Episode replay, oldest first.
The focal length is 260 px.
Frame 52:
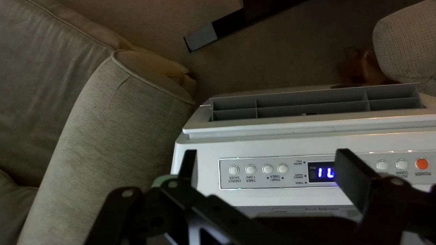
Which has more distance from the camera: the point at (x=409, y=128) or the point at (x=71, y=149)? point at (x=71, y=149)
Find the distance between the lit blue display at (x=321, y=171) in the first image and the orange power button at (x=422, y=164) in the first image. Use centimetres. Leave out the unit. 14.2
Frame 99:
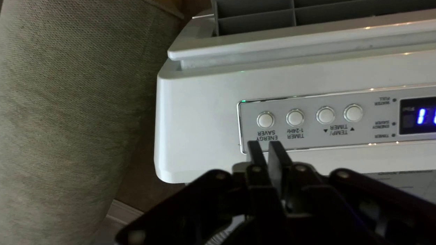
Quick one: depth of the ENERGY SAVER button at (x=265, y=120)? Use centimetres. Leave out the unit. 23.1
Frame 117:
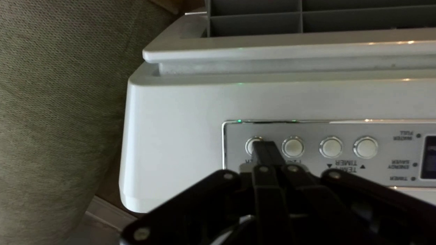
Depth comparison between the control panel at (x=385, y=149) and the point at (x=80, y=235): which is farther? point at (x=80, y=235)
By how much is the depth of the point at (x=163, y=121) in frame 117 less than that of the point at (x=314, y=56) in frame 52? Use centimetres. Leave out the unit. 90.8
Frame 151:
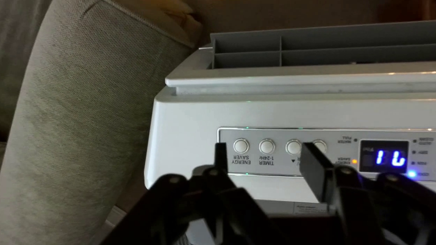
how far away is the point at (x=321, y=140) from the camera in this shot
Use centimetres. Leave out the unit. 24.2
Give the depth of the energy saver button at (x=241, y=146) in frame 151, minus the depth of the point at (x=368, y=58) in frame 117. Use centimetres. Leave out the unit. 8.9
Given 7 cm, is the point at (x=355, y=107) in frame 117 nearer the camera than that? nope
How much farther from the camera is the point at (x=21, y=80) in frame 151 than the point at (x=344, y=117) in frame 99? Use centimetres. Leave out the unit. 51.5
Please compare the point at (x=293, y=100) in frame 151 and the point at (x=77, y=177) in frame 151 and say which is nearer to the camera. point at (x=293, y=100) in frame 151
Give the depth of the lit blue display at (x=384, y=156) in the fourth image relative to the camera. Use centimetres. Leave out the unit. 23.6
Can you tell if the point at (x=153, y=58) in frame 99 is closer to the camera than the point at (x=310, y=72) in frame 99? nope
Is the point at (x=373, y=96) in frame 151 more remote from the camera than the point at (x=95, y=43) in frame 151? nope
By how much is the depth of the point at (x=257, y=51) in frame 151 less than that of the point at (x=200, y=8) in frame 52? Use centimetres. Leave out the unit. 82.6
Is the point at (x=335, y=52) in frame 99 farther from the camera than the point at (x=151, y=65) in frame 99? nope
